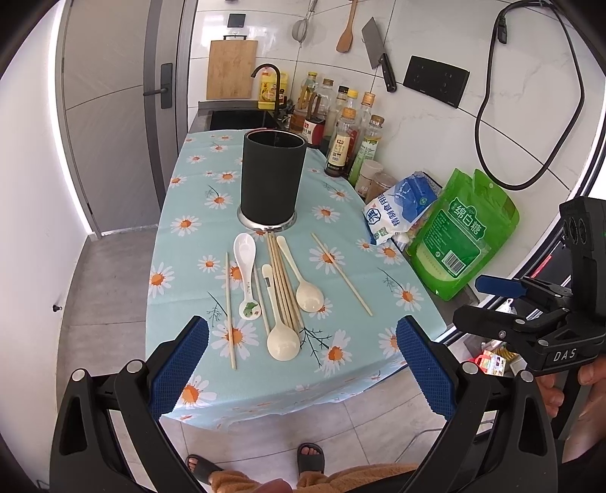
Operator: If the wrist camera were aimed at the green plastic pouch, which way should it pan to aim at the cream long-handled spoon @ x=310, y=298, right or left? Answer in JSON.
Robot: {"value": "left"}
Operator: Treated as a south-up map, would the cream long-handled spoon @ x=310, y=298 lie to the south of the green plastic pouch? Answer in JSON.
Robot: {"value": "no"}
Operator: False or true: from the camera, it is false that the glossy white ceramic spoon @ x=245, y=248 is right of the green plastic pouch? Answer in JSON.
Robot: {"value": "true"}
